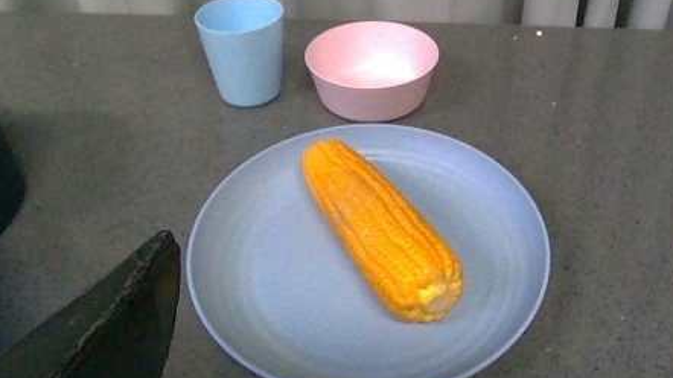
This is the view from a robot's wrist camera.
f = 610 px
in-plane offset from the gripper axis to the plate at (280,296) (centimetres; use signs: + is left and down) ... [+6.8, +21.8]
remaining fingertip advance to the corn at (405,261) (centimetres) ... 17.6
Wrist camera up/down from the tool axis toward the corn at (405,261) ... down
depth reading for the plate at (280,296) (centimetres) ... 37.4
